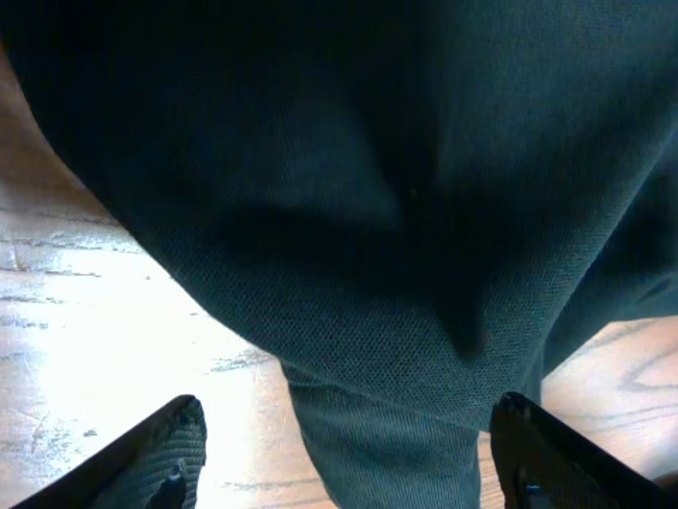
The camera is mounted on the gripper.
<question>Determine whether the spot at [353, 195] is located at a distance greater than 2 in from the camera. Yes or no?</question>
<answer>Yes</answer>
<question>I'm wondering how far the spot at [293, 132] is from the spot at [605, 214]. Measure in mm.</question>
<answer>83 mm</answer>
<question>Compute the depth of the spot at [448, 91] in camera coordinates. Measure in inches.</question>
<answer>4.4 in</answer>
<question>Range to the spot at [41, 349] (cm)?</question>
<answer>11.5 cm</answer>
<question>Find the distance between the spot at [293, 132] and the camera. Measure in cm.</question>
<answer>10.1 cm</answer>
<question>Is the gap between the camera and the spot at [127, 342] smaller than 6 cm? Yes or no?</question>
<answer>No</answer>
